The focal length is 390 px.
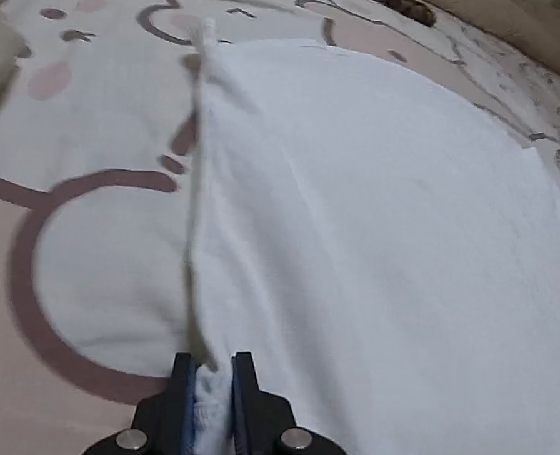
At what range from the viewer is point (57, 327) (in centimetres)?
11.3

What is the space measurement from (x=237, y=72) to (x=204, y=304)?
0.588 feet

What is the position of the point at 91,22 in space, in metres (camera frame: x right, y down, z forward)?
(-0.151, -0.183, 0.270)

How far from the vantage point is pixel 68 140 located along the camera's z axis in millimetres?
173

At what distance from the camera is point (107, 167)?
170 millimetres

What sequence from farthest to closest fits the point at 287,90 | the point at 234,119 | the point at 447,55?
the point at 447,55, the point at 287,90, the point at 234,119

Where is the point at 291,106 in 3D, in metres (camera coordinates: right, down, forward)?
(0.009, -0.079, 0.245)

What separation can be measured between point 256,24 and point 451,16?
768 mm

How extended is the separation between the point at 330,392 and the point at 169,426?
67 mm

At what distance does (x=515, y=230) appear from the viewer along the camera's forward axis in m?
0.258

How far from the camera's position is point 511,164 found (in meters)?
0.332

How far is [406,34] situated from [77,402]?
0.600 m

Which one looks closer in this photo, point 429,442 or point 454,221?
point 429,442

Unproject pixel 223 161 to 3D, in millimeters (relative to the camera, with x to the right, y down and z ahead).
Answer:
(-26, -32, 182)

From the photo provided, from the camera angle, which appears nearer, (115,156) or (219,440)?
(219,440)

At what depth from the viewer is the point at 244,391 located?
0.306 ft

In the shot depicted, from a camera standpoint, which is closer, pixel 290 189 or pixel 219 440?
pixel 219 440

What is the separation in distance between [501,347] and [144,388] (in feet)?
0.585

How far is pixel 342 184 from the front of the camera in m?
0.208

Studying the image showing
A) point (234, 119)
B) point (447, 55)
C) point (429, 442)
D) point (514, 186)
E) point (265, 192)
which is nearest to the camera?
point (429, 442)

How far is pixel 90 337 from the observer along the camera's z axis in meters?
0.116

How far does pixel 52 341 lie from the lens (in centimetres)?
10.9

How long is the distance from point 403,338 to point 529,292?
128 millimetres
